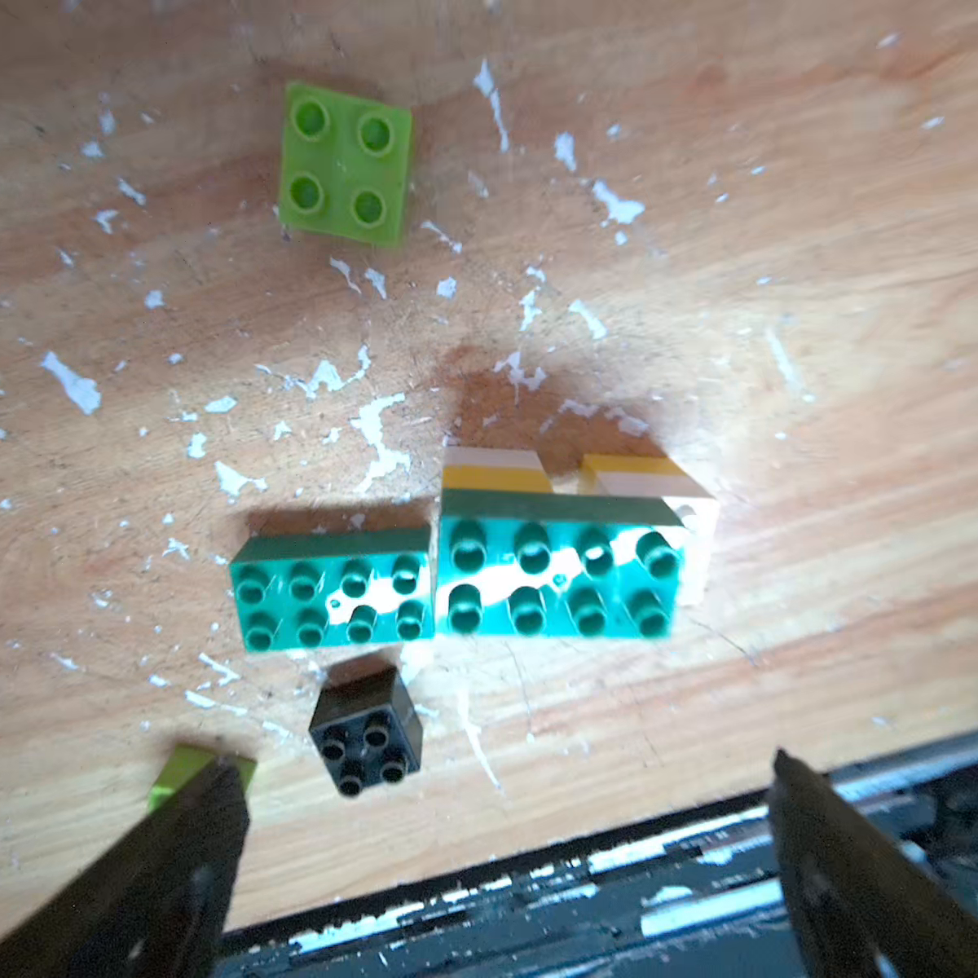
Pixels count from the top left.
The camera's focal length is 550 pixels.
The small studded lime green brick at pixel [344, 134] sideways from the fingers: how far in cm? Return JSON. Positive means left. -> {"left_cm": 4.0}
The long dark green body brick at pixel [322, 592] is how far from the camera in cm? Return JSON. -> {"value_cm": 18.1}
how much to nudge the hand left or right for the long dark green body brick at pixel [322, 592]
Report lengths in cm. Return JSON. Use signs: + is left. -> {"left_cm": 5.8}
